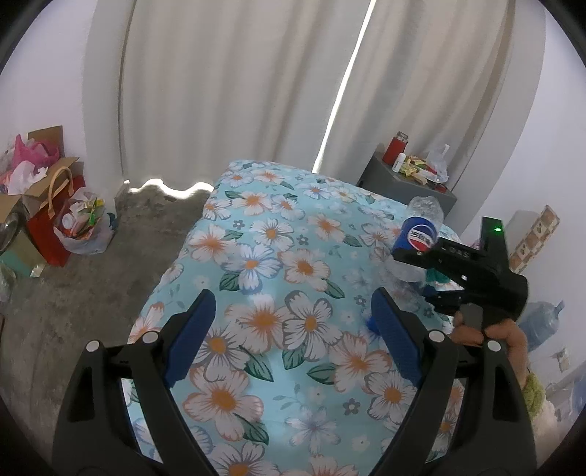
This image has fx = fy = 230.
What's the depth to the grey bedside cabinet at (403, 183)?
Approximately 96.0 cm
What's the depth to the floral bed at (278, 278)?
Approximately 26.2 cm
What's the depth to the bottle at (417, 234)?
Approximately 28.4 cm
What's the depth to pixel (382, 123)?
Approximately 97.8 cm
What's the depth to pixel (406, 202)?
Approximately 104.0 cm
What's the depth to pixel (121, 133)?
Approximately 85.3 cm
